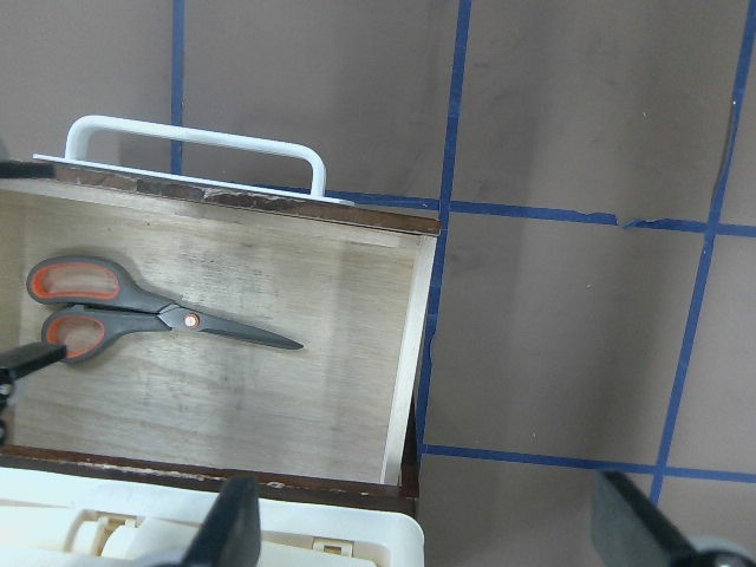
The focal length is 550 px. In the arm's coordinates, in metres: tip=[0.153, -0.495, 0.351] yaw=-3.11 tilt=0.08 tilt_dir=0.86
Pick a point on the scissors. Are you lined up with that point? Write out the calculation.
Scissors: pixel (111, 307)
Spot straight below the gripper: (415, 328)
Offset right in the picture ~ -0.209 m
Offset up in the picture ~ 0.014 m
Picture right, in the arm's axes = (cos(yaw), sin(yaw)) = (cos(-3.11), sin(-3.11)) = (-1.000, -0.032)
Picture up, in the arm's axes = (-sin(yaw), cos(yaw)) = (0.032, -1.000)
Move = offset right * picture right + offset up * picture up = -0.209 * (-1.000, -0.032) + 0.014 * (0.032, -1.000) = (0.209, -0.007) m
Goal = tip + move = (0.153, -0.495) + (0.209, -0.007) = (0.362, -0.502) m
Length of the move = sqrt(0.209**2 + (-0.007)**2) = 0.209 m
Lined up (within 0.02 m)? 0.209 >= 0.02, so no
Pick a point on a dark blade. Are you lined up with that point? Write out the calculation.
Dark blade: pixel (180, 318)
Spot straight below the gripper: (415, 328)
Offset right in the picture ~ -0.163 m
Offset up in the picture ~ 0.004 m
Picture right, in the arm's axes = (cos(yaw), sin(yaw)) = (cos(-3.11), sin(-3.11)) = (-1.000, -0.032)
Picture up, in the arm's axes = (-sin(yaw), cos(yaw)) = (0.032, -1.000)
Move = offset right * picture right + offset up * picture up = -0.163 * (-1.000, -0.032) + 0.004 * (0.032, -1.000) = (0.163, 0.001) m
Goal = tip + move = (0.153, -0.495) + (0.163, 0.001) = (0.316, -0.494) m
Length of the move = sqrt(0.163**2 + 0.001**2) = 0.163 m
Lined up (within 0.02 m)? 0.163 >= 0.02, so no
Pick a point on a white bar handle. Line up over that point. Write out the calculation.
White bar handle: pixel (85, 126)
Spot straight below the gripper: (415, 328)
Offset right in the picture ~ -0.206 m
Offset up in the picture ~ 0.133 m
Picture right, in the arm's axes = (cos(yaw), sin(yaw)) = (cos(-3.11), sin(-3.11)) = (-1.000, -0.032)
Picture up, in the arm's axes = (-sin(yaw), cos(yaw)) = (0.032, -1.000)
Move = offset right * picture right + offset up * picture up = -0.206 * (-1.000, -0.032) + 0.133 * (0.032, -1.000) = (0.210, -0.126) m
Goal = tip + move = (0.153, -0.495) + (0.210, -0.126) = (0.363, -0.621) m
Length of the move = sqrt(0.210**2 + (-0.126)**2) = 0.245 m
Lined up to begin with (within 0.02 m)? 0.245 >= 0.02, so no
